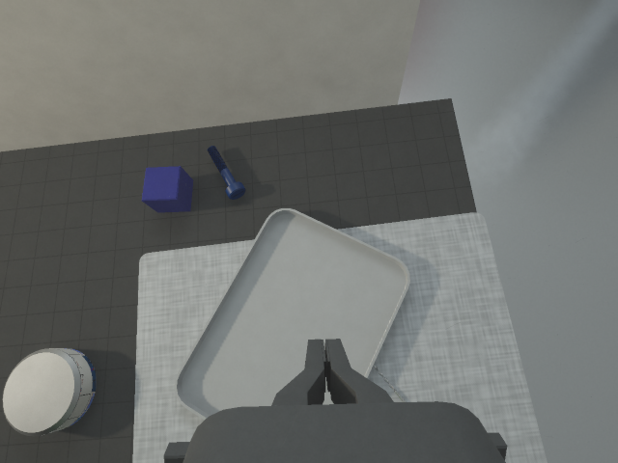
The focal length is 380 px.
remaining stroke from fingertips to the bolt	32.5 cm
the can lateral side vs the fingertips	left
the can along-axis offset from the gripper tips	19.6 cm
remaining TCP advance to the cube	29.5 cm
